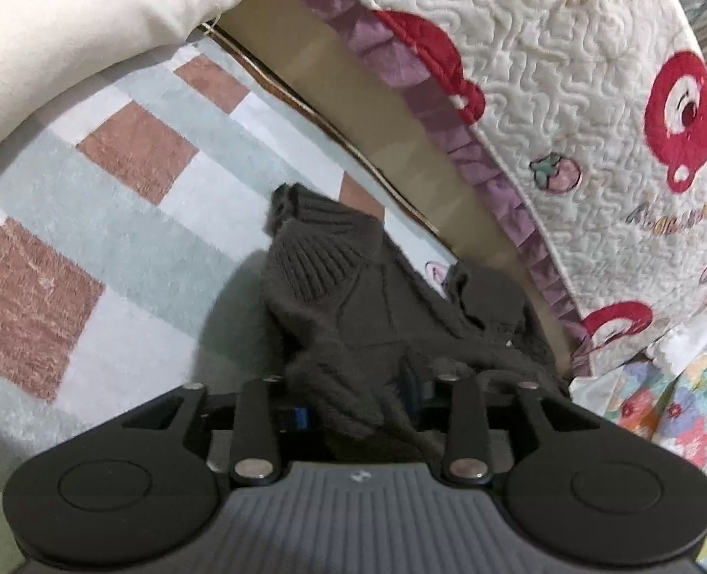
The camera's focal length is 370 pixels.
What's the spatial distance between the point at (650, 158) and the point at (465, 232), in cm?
Estimated: 32.4 cm.

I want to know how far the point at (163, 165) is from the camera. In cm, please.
I'd estimate 20.8 cm.

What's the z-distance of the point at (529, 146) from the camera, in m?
The depth is 0.403 m.

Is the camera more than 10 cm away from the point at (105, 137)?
Yes.

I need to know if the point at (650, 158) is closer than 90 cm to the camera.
Yes.

